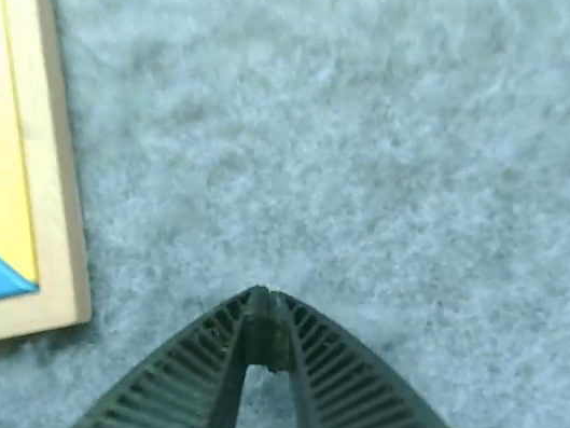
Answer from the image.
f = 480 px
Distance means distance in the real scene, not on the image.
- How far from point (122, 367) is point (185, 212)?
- 44 mm
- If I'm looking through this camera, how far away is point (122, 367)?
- 132 mm
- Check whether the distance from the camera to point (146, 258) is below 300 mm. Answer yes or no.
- yes
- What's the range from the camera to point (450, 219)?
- 125 mm
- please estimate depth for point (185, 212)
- 134 mm
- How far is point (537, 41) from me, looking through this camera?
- 125 mm
